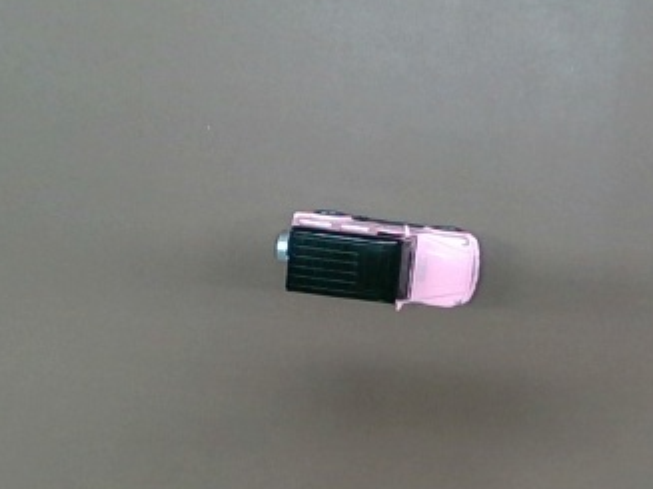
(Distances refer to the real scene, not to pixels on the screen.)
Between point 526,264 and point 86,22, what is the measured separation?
1.094ft

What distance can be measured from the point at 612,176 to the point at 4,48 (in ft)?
1.357

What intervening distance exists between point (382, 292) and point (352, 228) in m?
0.045

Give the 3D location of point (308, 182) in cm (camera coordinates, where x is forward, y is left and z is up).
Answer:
(53.2, 1.1, 4.2)

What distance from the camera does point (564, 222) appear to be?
506 millimetres

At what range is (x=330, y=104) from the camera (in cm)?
52.0

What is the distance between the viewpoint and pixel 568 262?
509mm

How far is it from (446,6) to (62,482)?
43.5 cm

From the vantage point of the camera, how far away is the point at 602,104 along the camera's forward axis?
1.602ft

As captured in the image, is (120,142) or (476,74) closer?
(476,74)

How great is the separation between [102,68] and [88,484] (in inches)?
11.71

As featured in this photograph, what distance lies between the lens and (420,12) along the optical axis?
50.0 centimetres

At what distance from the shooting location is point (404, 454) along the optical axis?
55.1cm

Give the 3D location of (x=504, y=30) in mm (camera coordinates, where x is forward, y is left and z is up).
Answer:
(492, -116, 139)

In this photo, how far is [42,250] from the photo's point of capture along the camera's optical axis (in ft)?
1.871

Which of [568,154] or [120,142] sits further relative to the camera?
[120,142]

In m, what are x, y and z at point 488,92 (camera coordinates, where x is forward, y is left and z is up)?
(0.500, -0.107, 0.100)

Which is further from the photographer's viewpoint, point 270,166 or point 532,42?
point 270,166

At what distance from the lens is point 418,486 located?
21.79 inches

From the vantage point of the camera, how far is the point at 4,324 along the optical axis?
0.584 meters

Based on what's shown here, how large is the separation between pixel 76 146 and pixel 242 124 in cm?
11.5
